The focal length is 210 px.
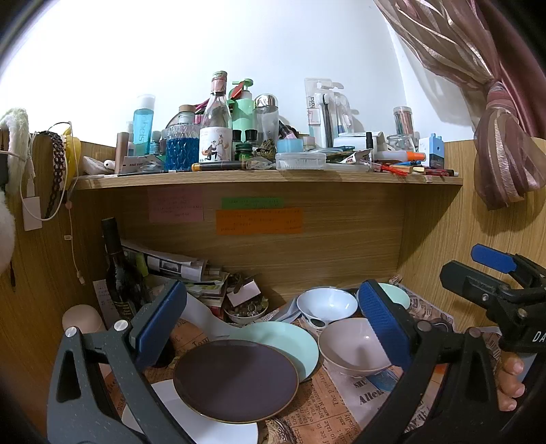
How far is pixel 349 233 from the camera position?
518 mm

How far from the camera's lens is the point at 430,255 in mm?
411

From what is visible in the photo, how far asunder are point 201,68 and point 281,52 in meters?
0.206

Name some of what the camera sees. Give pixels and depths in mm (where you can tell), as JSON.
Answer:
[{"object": "white plate", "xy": [191, 420]}, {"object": "mint plate", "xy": [290, 342], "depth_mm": 376}, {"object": "toothbrush pack", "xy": [317, 109], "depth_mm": 408}, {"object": "brown plate", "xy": [235, 379], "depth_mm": 275}, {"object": "blue bottle", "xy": [143, 123], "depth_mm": 312}]

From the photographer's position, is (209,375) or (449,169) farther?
(449,169)

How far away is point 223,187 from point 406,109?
50.9 cm

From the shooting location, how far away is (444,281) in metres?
0.110

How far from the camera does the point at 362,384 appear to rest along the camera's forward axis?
0.244 m

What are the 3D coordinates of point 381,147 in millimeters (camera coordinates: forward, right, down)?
(356, 213, -143)

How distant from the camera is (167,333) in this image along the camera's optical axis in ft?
0.251

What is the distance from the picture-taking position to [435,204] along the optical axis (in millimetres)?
390

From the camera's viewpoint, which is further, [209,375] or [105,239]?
[209,375]

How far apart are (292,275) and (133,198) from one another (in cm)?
44.6

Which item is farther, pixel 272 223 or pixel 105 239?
pixel 272 223

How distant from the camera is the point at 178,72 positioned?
1.285 feet

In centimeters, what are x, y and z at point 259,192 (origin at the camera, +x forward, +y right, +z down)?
(47.3, -2.8, -6.2)

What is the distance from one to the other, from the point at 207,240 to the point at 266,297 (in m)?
0.208

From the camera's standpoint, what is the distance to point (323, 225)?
1.660ft
